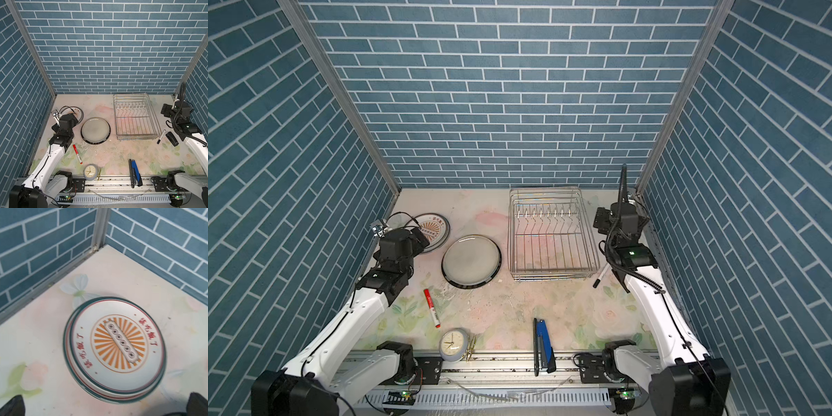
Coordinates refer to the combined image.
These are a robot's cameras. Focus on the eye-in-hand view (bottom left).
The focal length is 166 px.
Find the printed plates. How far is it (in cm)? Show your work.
Position in the image: (114, 345)
Edges: (114, 297), (114, 402)
Size in the image = 402 - 297 = 105 px
True size ≈ 18.5 cm
Distance from the camera = focal length × true size / size in the image = 166 × 18.5 / 105 = 29.2 cm
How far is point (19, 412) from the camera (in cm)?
8.4
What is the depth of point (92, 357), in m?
0.282
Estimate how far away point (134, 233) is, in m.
0.508
